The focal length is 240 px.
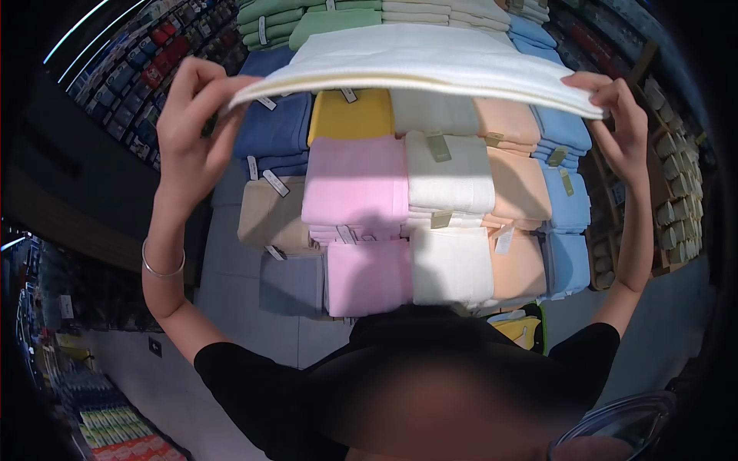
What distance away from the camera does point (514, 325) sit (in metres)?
0.88

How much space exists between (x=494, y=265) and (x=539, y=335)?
2.882 ft

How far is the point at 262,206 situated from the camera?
547 millimetres

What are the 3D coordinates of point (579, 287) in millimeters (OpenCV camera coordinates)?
(621, 166, 455)

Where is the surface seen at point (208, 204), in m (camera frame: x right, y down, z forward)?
(-1.394, -0.232, 1.771)

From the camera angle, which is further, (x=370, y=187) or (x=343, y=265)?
(x=343, y=265)

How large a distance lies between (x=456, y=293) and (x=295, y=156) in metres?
0.48

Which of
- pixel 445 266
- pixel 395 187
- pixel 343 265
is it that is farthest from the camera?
pixel 343 265

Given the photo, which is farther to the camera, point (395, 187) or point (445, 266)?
point (445, 266)

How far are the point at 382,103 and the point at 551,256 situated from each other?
59.4 cm

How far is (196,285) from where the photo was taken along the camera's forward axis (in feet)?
5.14

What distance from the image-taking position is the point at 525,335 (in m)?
0.90

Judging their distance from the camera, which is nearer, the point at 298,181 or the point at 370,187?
the point at 370,187

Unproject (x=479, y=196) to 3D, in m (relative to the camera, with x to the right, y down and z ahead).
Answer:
(0.224, -0.066, 0.421)

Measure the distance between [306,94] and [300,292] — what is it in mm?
535

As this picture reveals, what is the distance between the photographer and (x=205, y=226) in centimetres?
174.0

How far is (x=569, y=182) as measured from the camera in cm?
47.2

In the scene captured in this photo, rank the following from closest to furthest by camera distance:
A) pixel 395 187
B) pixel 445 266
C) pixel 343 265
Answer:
1. pixel 395 187
2. pixel 445 266
3. pixel 343 265

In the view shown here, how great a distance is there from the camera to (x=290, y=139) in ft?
1.59

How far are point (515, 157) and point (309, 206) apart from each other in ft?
1.67

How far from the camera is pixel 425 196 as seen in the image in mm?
420

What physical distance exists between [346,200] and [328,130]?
0.613ft

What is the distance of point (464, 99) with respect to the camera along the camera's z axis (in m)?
0.45
